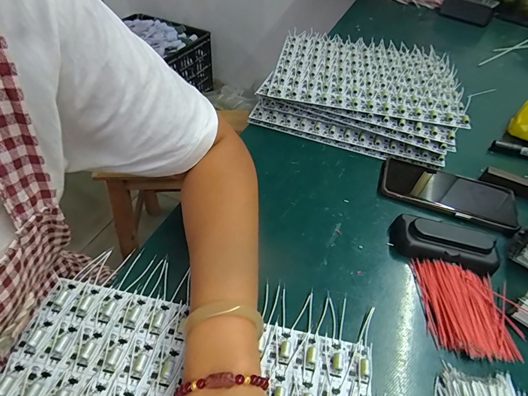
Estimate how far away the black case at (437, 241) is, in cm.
35.0
